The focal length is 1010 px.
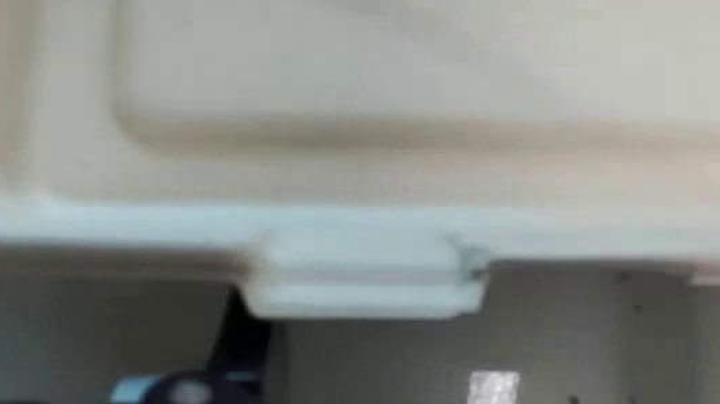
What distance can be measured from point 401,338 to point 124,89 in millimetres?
73

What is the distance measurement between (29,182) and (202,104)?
0.118 ft

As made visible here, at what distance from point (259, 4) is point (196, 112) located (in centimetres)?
2.8

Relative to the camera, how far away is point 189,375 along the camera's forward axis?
11.7 cm

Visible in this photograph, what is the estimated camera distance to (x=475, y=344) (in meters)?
0.199

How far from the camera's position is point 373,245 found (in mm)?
136

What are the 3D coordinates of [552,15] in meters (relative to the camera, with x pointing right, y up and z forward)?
(0.041, 0.040, 0.215)

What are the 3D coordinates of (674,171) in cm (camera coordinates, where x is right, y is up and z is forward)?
(6.5, 0.6, 20.7)

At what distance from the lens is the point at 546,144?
0.206 metres

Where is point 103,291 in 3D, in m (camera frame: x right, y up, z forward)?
(-0.049, -0.017, 0.193)

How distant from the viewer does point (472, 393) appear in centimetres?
19.7

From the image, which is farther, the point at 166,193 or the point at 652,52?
the point at 652,52

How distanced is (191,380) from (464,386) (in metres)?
0.091

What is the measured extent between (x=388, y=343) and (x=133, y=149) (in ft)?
0.205

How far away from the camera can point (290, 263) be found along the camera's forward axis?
0.133 m

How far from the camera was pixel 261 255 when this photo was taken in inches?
5.31

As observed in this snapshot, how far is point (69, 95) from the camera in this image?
0.197 metres

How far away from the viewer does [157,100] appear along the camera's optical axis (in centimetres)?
19.8

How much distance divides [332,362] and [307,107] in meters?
0.051
